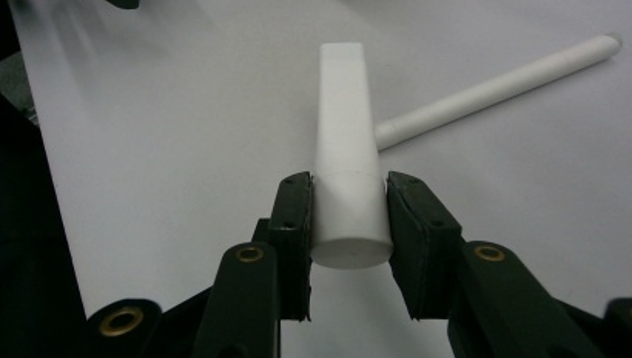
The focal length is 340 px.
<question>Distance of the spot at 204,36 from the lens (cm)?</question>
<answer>about 23.6 cm</answer>
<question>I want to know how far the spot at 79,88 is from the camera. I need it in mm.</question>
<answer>about 238 mm</answer>
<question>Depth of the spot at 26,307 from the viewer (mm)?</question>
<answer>about 195 mm</answer>
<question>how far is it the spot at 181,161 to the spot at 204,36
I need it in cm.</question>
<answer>about 10.0 cm</answer>
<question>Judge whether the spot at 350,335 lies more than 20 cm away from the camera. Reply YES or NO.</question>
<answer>NO</answer>
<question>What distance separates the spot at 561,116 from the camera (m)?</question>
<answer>about 0.159 m</answer>
